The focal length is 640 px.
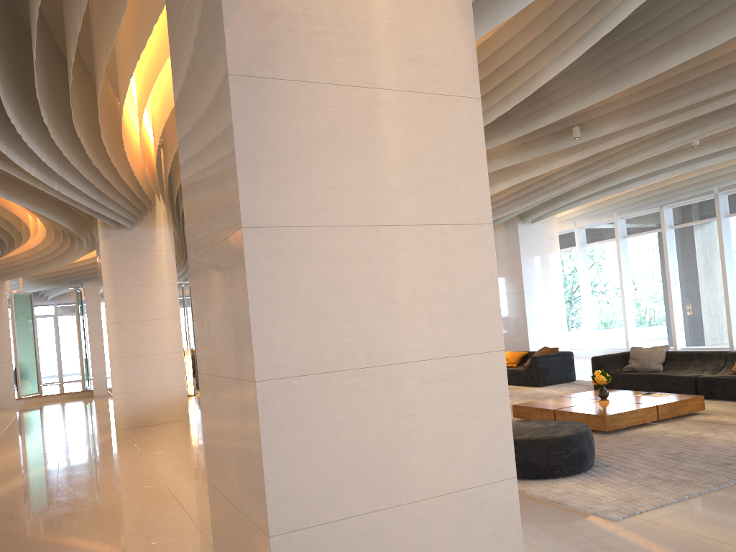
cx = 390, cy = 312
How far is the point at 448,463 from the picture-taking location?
295 centimetres

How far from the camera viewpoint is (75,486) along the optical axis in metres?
6.79

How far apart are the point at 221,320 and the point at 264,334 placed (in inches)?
21.0

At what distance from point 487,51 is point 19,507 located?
20.3 feet

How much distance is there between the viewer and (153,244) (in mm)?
11535

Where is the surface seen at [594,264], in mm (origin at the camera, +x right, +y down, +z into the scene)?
(5394, -1282, 16797)

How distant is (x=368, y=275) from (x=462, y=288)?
1.63ft

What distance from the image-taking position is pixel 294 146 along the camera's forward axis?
2.69 meters

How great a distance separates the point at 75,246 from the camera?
13745mm

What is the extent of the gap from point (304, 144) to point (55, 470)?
6896 mm

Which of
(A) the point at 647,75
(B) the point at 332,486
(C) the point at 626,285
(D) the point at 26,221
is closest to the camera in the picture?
(B) the point at 332,486

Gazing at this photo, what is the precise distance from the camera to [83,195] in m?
9.10

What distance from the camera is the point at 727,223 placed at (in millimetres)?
13361

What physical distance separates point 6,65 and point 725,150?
9.74 metres

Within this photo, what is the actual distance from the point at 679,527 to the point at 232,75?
11.9 feet

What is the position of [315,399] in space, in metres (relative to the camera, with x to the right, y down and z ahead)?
(-0.31, 0.37, 2.68)

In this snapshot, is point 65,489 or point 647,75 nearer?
point 647,75

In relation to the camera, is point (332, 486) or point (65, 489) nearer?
point (332, 486)

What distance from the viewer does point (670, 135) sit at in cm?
864

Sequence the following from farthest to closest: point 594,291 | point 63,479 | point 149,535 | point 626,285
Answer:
point 594,291
point 626,285
point 63,479
point 149,535

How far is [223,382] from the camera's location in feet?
10.1

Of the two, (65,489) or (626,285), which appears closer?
(65,489)

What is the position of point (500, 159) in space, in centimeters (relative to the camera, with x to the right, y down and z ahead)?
(156, -215, 897)
